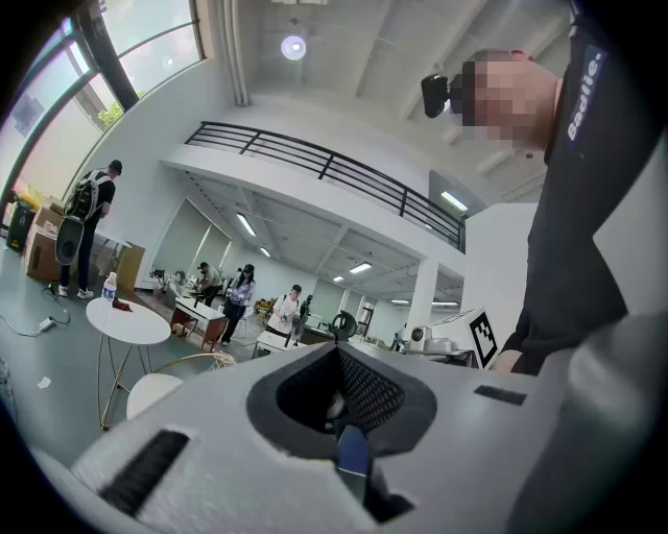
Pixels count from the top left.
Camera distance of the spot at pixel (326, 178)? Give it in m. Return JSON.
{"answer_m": 2.42}

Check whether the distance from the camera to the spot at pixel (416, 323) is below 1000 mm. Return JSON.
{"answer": false}

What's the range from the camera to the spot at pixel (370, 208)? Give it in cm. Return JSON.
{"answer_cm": 224}

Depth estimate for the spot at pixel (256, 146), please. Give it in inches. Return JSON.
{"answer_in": 89}

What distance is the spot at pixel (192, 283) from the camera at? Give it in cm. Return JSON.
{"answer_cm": 415}

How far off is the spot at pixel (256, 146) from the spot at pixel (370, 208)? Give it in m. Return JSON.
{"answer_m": 2.33}

